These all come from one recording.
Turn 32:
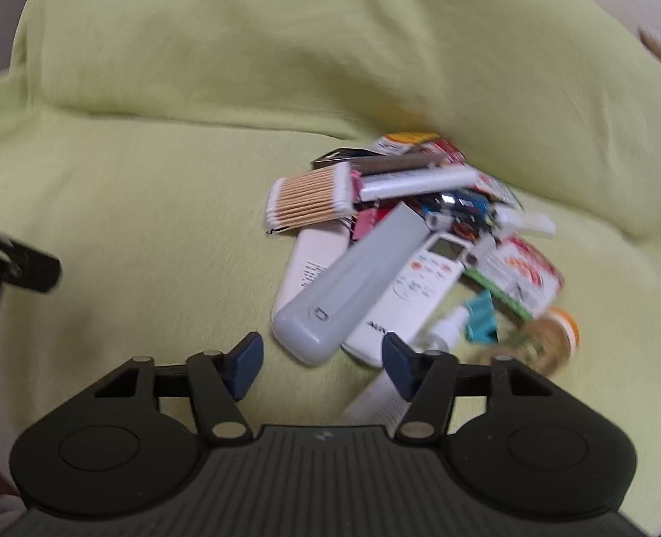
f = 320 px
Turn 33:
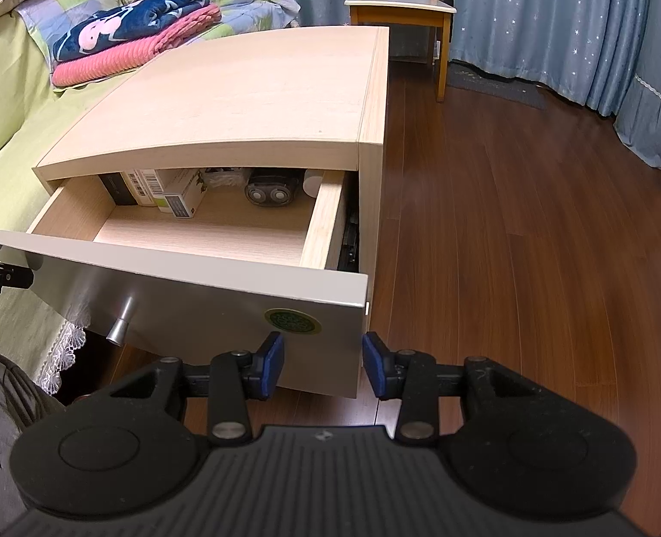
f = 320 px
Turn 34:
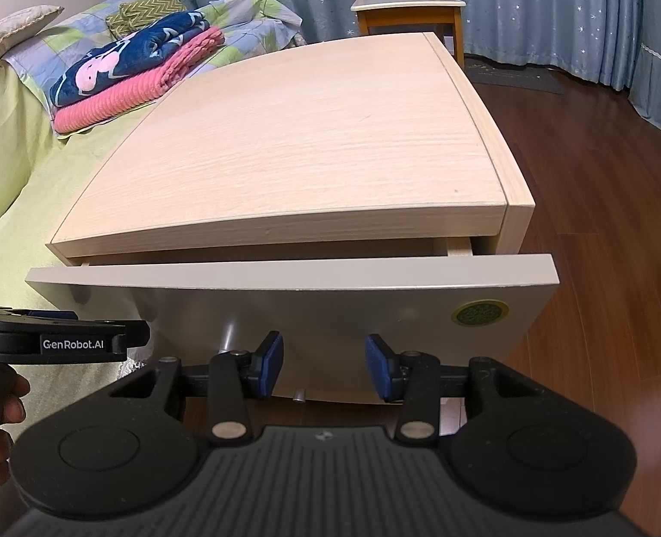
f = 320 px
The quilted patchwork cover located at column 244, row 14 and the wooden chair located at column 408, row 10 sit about 66.8 centimeters from each other.
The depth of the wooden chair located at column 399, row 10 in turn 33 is 91.0 centimeters.
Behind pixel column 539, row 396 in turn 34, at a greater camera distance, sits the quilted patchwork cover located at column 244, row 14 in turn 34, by 93.8 centimeters.
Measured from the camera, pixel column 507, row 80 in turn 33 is 145.4 centimeters away.
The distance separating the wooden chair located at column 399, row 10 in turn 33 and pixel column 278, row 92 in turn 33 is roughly 109.8 centimeters.
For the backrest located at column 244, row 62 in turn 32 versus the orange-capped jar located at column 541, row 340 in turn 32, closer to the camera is the orange-capped jar.
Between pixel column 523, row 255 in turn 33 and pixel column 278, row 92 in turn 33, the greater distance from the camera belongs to pixel column 523, row 255 in turn 33.
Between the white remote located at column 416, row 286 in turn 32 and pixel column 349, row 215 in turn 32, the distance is 8.3 centimeters.
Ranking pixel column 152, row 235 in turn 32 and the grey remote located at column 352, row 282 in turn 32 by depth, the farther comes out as pixel column 152, row 235 in turn 32.
